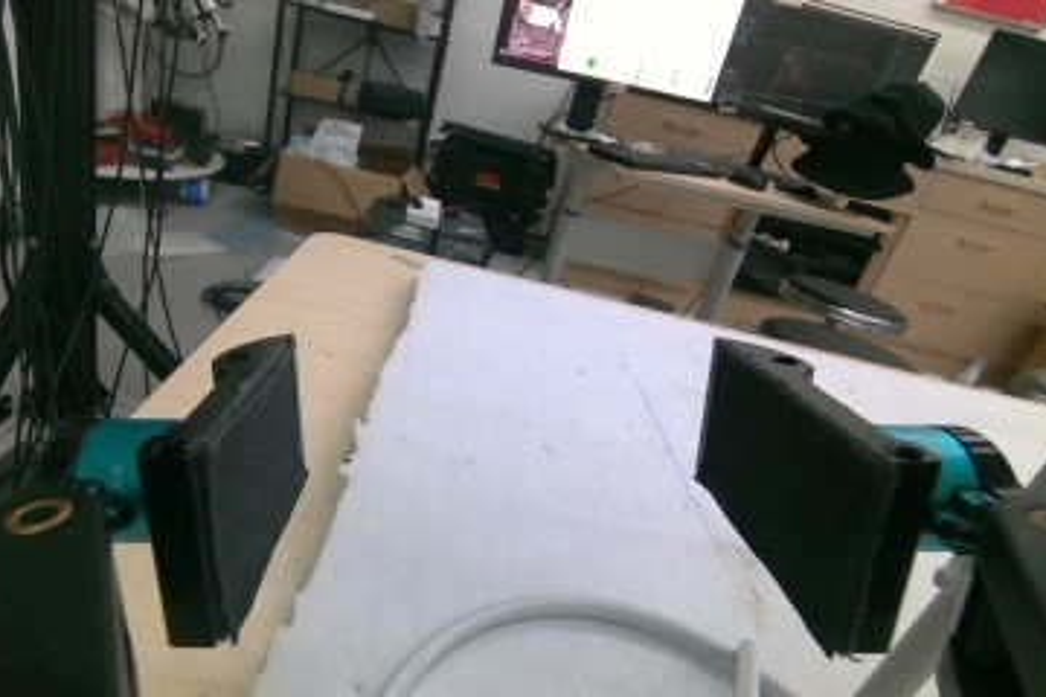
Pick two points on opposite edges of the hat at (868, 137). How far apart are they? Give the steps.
True size: about 24.8 cm
Opposite edges: (858, 194), (877, 92)
Apparent size = sqrt((877 - 858)^2 + (194 - 92)^2) = 104 px
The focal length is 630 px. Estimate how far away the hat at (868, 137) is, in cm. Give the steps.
Distance from the camera = focal length * true size / apparent size = 630 * 24.8 / 104 = 150.2 cm
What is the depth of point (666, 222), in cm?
257.7
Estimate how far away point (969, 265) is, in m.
2.630
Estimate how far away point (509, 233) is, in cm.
267.9
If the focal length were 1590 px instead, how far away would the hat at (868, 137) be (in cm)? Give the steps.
Distance from the camera = focal length * true size / apparent size = 1590 * 24.8 / 104 = 379.2 cm
